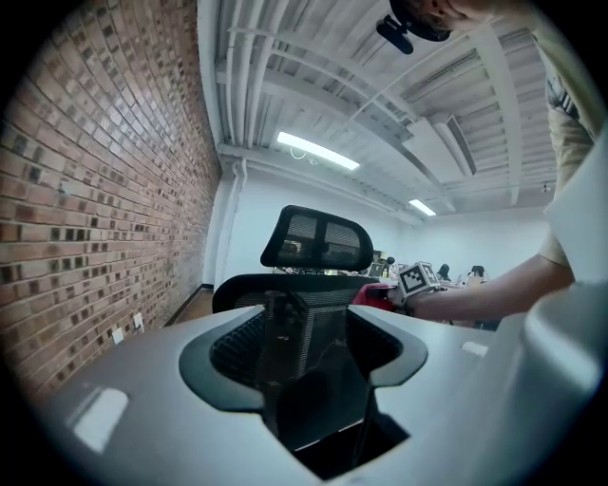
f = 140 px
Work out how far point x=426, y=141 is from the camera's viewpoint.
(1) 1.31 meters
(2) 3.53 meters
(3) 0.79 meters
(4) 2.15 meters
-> 1
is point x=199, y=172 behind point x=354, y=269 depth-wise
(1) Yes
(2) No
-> 1
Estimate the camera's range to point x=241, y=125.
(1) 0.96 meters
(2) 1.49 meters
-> 2
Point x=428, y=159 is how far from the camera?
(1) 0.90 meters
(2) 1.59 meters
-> 2
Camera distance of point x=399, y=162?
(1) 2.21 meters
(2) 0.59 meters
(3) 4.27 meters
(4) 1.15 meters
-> 1
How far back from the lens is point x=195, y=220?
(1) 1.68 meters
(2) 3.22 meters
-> 1
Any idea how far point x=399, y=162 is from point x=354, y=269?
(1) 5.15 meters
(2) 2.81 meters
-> 2
